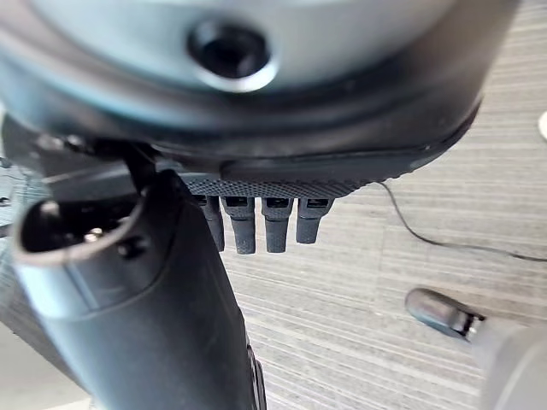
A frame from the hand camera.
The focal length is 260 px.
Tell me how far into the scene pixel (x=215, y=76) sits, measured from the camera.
roughly 4.6 cm
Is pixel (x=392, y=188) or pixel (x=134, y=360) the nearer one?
pixel (x=134, y=360)
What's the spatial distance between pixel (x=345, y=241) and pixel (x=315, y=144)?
roughly 65.8 cm
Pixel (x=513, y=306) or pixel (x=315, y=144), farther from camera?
pixel (x=513, y=306)
